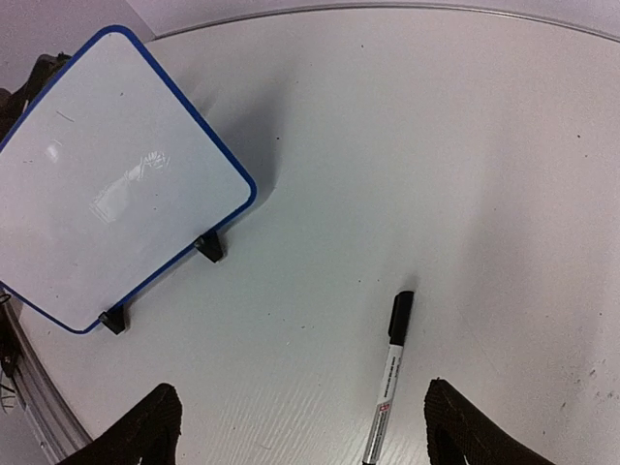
> The black-and-white marker pen located at <388, 383> is how far from the camera (millimetres)?
approx. 229 mm
> What's the depth of the spot at pixel <85, 236> in this frame (millimetres)?
approx. 274 mm
> Compute the depth of the spot at pixel <444, 76> in camera coordinates. (Unit: millimetres)
approx. 317 mm
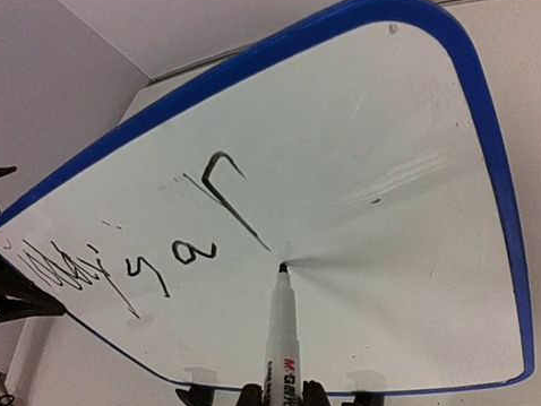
> The spot at pixel <166, 255> is how far from the camera (millimetres)?
approx. 160 mm
> What's the depth of the whiteboard located at <406, 155> in this frame (millimetres)?
approx. 95 mm
> Compute the depth of the spot at pixel <170, 29> in camera coordinates. (Unit: millimetres)
approx. 682 mm
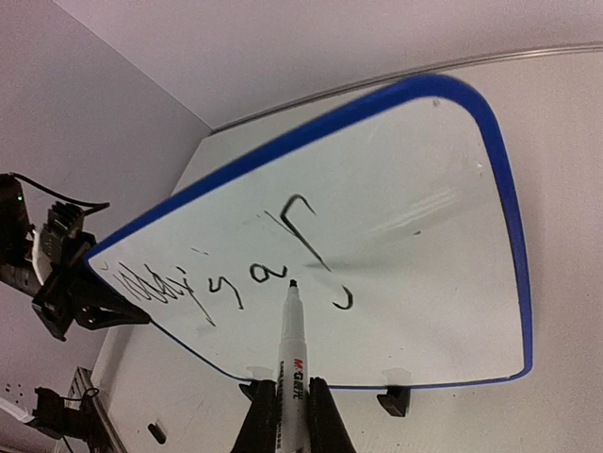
> The black-and-white marker pen located at <292, 363> is how far from the camera (millimetres)?
approx. 94 mm
> What's the depth of the spot at pixel <483, 437> in this frame (millimetres)?
approx. 178 mm
> Compute the depth of the spot at pixel <292, 340> in camera coordinates. (Unit: millimetres)
approx. 105 mm
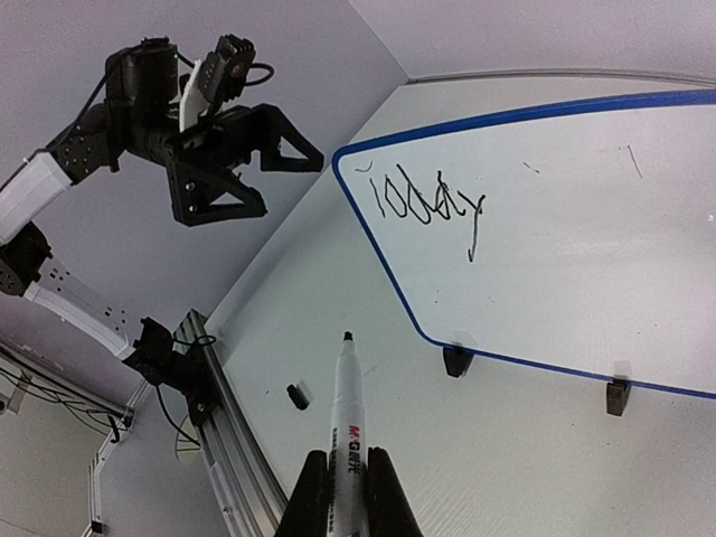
> The spot at pixel <511, 366> is how far from the camera (millimetres)?
approx. 326 mm
> What's the depth of the white marker pen located at <349, 408> in this frame (millimetres)?
approx. 107 mm
> Compute the depth of the spot at pixel <392, 469> in camera coordinates. (Unit: millimetres)
approx. 85 mm
